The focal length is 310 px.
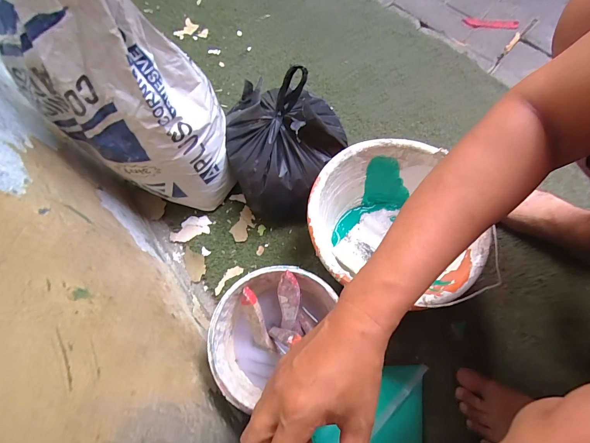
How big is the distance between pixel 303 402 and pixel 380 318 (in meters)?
0.084

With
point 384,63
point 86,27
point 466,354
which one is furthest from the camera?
point 384,63

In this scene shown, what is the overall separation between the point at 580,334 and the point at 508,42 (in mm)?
700

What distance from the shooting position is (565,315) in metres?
0.519

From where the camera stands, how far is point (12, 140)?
326 millimetres

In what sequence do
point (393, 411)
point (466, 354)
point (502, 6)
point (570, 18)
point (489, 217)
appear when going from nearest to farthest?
point (489, 217), point (570, 18), point (393, 411), point (466, 354), point (502, 6)

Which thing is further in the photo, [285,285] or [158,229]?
[158,229]

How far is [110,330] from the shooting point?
10.77 inches

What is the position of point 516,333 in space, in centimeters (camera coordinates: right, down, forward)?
(36.5, 18.4, 51.0)

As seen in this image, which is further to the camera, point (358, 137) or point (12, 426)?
point (358, 137)

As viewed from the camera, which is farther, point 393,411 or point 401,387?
point 401,387

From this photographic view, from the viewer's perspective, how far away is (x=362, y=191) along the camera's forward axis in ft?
1.806

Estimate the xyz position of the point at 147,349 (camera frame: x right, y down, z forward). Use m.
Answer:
(-0.150, 0.130, 0.313)

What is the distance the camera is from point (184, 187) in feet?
1.646

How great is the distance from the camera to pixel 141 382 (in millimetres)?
271

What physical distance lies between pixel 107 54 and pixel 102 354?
0.930 ft

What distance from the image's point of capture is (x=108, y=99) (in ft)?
1.123

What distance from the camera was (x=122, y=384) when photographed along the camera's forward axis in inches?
9.71

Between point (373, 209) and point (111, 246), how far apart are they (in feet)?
1.405

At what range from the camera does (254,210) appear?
566 mm

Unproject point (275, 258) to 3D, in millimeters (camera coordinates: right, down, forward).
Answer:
(-35, 67, 563)

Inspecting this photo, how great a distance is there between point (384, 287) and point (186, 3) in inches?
39.42

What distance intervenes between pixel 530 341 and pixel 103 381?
1.954 ft
